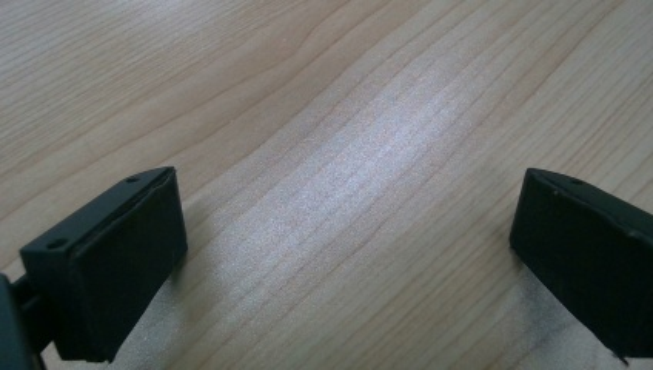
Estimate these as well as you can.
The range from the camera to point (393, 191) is 10.3 cm.
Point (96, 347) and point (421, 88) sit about 11.4 cm from each other.
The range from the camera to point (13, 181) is 10.2 cm.
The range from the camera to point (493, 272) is 9.4 cm.
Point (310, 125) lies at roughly 11.1 cm from the camera.
